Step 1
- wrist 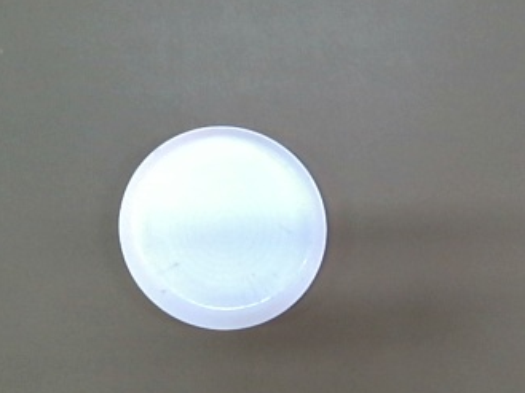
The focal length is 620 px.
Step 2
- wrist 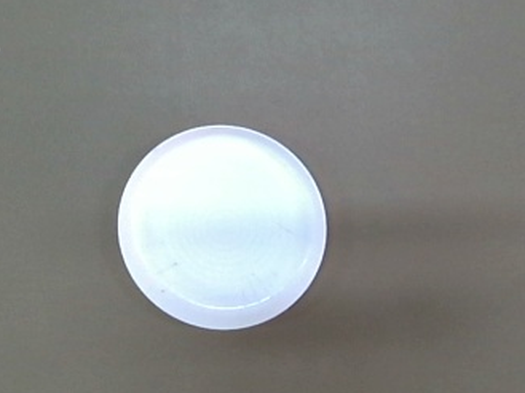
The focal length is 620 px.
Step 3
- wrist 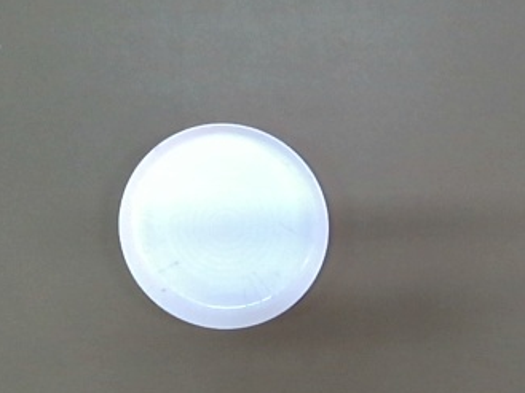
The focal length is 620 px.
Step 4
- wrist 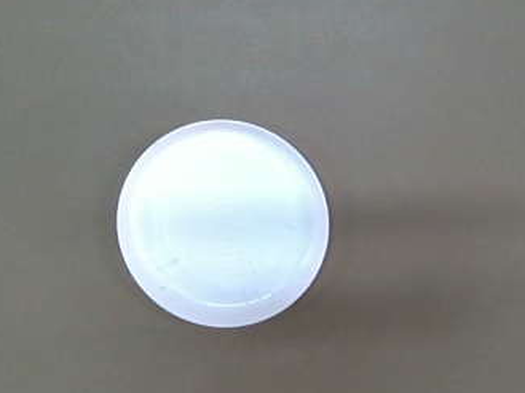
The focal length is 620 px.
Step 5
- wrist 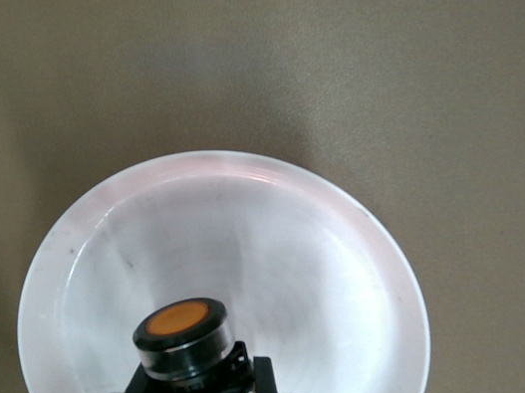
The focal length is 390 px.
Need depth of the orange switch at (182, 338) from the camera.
Roughly 0.126m
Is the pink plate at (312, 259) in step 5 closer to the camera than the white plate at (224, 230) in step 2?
Yes
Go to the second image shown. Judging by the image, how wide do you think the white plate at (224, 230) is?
Roughly 0.187m
